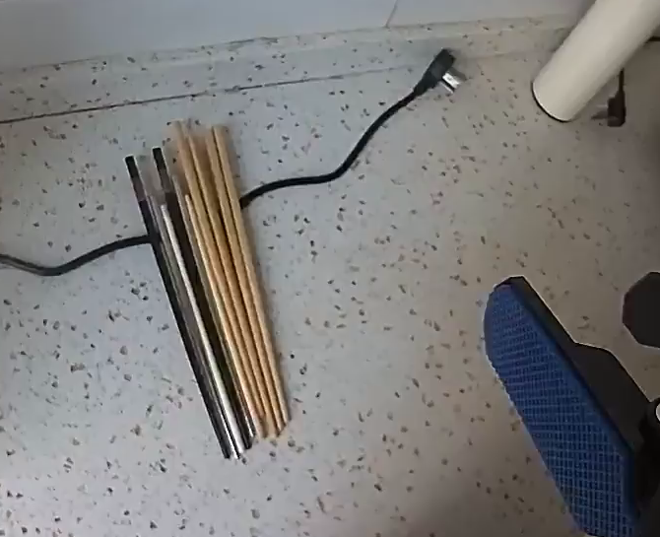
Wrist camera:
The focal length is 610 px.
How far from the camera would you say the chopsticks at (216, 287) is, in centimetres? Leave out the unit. 44.4
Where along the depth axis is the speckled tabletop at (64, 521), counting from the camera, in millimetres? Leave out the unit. 367
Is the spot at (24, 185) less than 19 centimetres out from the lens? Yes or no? no
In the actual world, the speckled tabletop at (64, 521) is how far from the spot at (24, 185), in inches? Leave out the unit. 10.3
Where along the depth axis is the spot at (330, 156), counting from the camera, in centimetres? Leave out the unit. 51.4
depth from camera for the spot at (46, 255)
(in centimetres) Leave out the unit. 42.3
